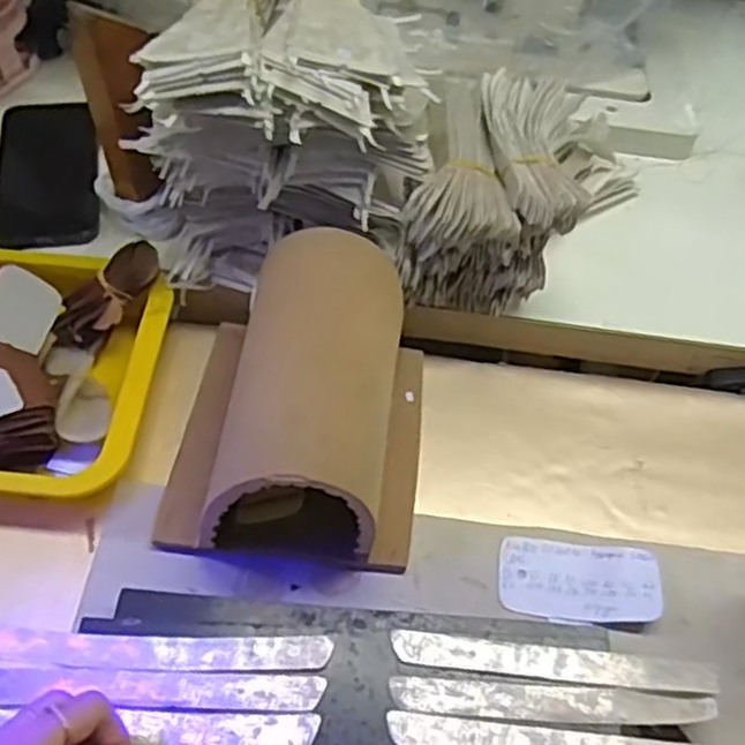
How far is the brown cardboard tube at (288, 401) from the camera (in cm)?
51.8
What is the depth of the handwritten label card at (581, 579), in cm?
52.2
